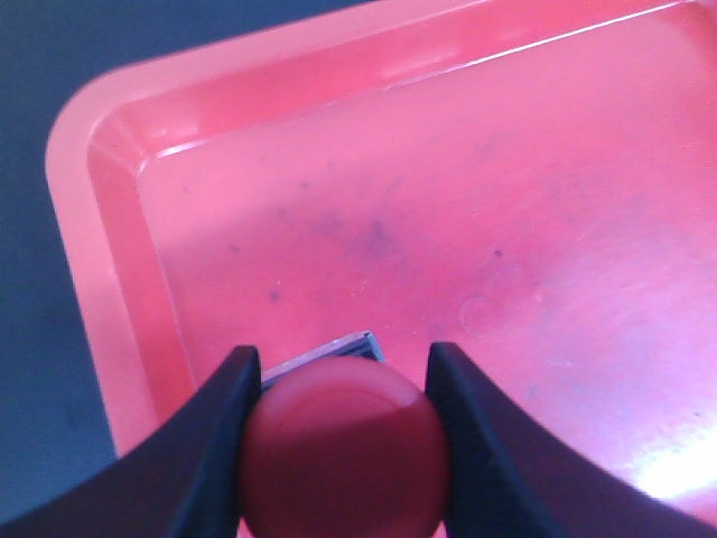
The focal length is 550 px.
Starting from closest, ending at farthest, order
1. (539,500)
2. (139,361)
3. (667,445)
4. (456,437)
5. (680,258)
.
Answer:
1. (539,500)
2. (456,437)
3. (139,361)
4. (667,445)
5. (680,258)

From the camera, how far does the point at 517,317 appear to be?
0.767 ft

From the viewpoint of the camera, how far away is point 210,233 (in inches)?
9.20

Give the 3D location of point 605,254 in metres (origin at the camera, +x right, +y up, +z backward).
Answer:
(0.112, -0.004, -0.244)

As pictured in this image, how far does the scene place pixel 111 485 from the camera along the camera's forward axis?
69mm

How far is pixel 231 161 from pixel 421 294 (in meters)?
0.100

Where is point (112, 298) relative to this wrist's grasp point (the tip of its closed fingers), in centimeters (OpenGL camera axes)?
(-8.3, 1.1, -7.5)

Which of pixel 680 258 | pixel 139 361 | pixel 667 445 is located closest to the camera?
pixel 139 361

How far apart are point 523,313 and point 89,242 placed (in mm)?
173

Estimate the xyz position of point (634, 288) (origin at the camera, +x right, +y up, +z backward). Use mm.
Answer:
(123, -19, -241)

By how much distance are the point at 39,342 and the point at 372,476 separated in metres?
0.180

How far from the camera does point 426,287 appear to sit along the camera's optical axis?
234 millimetres

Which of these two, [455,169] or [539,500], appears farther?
[455,169]

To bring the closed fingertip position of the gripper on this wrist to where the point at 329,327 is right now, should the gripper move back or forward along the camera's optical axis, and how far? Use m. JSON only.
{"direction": "forward", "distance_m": 0.107}

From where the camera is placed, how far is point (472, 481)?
7.1 centimetres

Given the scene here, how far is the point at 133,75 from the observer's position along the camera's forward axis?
0.217 m

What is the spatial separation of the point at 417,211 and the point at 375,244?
0.95 inches

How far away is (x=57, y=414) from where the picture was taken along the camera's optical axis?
21.4 cm

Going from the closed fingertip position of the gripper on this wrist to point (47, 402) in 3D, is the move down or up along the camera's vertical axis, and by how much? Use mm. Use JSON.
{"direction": "down", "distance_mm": 31}

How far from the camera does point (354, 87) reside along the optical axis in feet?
0.818

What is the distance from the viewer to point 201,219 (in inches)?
9.25

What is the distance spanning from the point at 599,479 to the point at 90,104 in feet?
0.686

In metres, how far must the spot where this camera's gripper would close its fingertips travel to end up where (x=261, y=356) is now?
0.109

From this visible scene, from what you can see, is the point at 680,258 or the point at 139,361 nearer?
the point at 139,361

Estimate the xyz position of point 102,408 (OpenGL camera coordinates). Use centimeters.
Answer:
(-9.4, -6.3, -21.5)

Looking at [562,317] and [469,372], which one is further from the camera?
[562,317]

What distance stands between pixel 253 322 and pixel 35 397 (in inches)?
3.42
